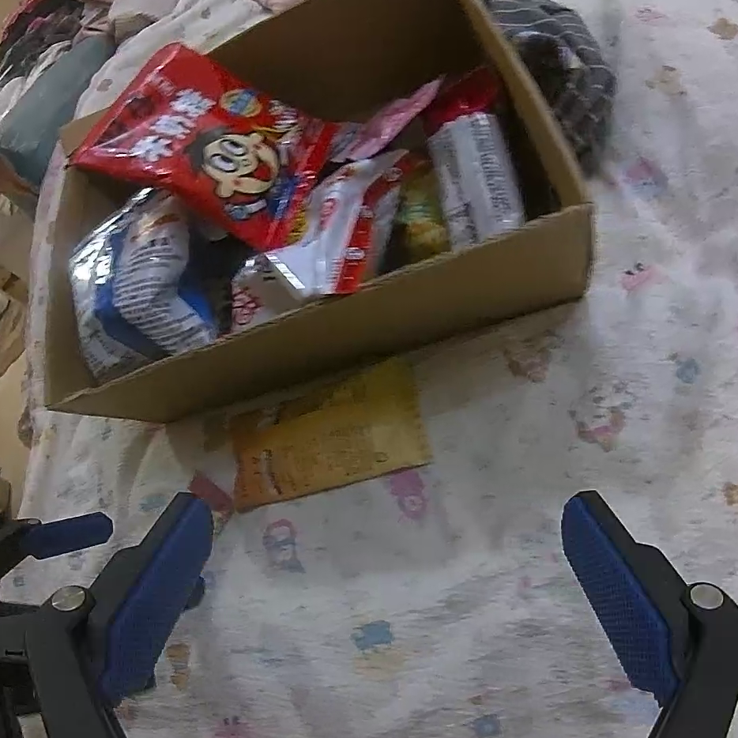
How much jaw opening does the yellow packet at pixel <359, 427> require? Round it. Around 5 centimetres
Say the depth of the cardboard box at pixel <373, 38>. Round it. Around 24 centimetres
